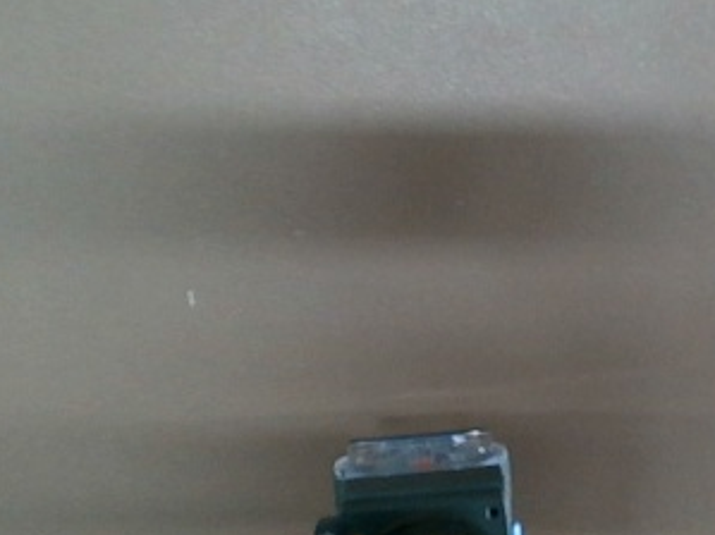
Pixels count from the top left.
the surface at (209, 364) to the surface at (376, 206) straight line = 5.8 cm
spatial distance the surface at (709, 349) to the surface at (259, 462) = 11.7 cm
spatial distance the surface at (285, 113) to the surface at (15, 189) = 6.8 cm
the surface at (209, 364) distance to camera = 23.9 cm
